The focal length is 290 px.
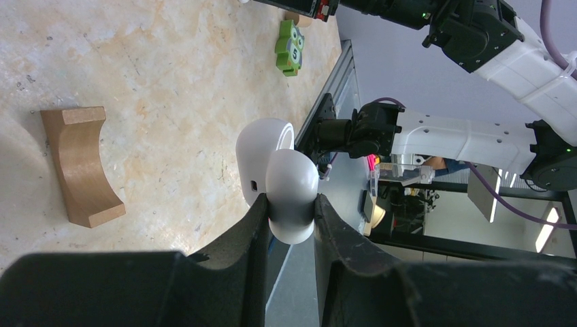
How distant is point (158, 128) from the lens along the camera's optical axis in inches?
10.01

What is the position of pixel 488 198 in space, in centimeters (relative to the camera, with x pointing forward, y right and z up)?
(103.3, 69.3, -12.4)

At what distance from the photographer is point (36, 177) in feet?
0.585

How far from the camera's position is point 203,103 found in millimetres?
301

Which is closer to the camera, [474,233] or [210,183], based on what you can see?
[210,183]

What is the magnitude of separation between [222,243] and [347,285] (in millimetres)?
40

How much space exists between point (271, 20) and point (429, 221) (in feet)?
15.335

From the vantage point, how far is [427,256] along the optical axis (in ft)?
12.703

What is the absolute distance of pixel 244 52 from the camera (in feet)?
1.170

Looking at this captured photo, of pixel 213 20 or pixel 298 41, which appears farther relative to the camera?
pixel 298 41

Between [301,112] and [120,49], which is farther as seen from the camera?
[301,112]

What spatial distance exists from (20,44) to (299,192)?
18.4cm

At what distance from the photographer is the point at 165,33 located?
10.01 inches

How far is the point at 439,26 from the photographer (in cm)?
31.3

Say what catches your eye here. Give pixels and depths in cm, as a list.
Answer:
- curved tan block [79, 163]: 19.2 cm
- green owl [291, 46]: 42.8 cm

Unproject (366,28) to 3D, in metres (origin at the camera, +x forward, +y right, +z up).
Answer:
(0.702, 0.175, 0.322)

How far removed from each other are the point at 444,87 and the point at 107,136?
2.468 feet

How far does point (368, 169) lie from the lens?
1008mm
